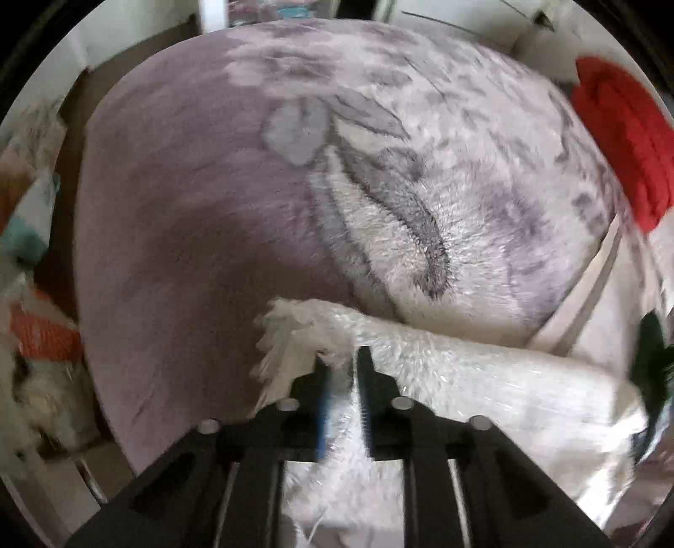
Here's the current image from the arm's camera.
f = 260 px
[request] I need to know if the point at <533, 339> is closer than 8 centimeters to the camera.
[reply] nope
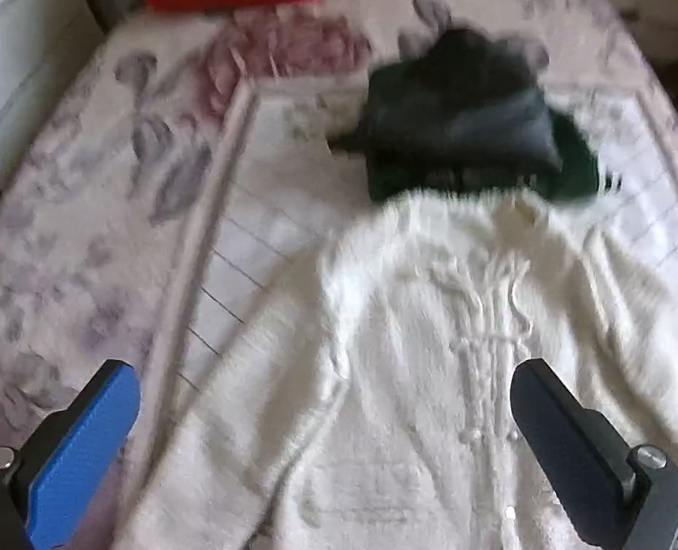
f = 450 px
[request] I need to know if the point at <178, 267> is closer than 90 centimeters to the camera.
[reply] yep
